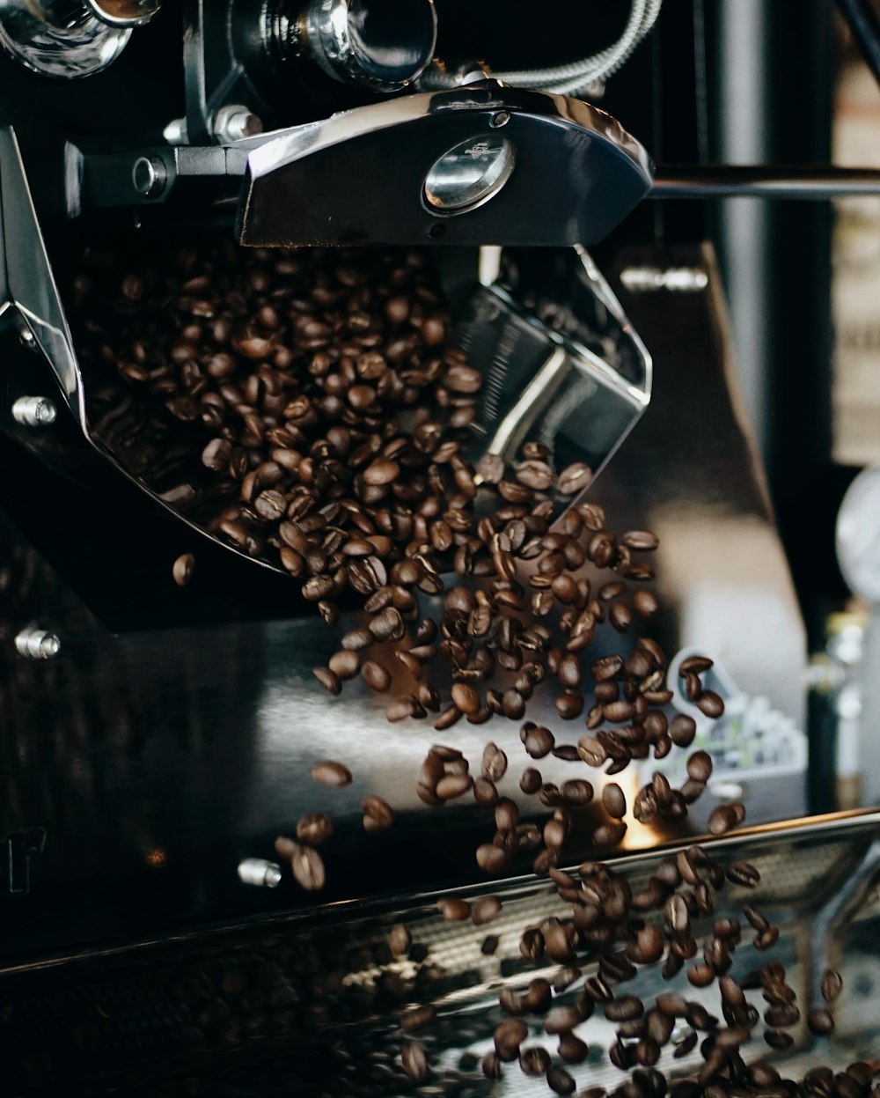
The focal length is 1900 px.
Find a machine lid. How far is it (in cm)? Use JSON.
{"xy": [444, 173], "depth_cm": 54.3}
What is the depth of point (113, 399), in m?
0.562
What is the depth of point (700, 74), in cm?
70.2
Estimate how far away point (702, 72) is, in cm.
70.2
